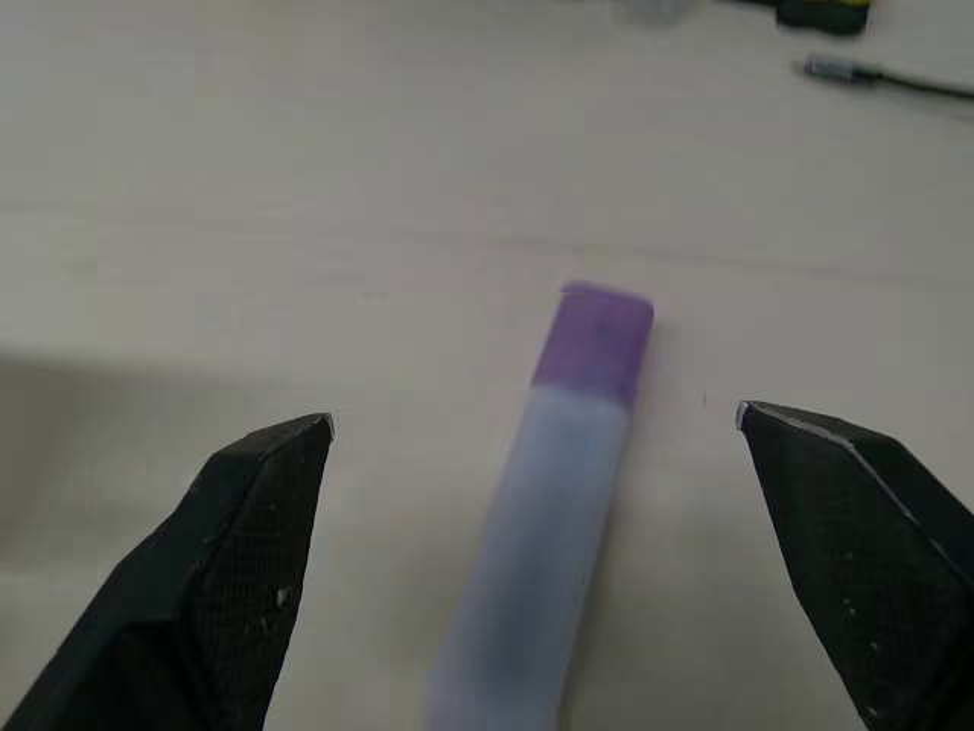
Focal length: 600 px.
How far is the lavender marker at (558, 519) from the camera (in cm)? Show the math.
Physical span ≈ 2.6 cm
Edges: (492, 502), (604, 531)
Span in the image = sqrt((604 - 492)^2 + (531 - 502)^2) = 116 px
Depth = focal length * physical span / span in the image = 600 * 2.6 / 116 = 13.4 cm
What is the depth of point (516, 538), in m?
0.13
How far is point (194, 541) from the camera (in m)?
0.06
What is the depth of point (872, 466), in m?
0.07
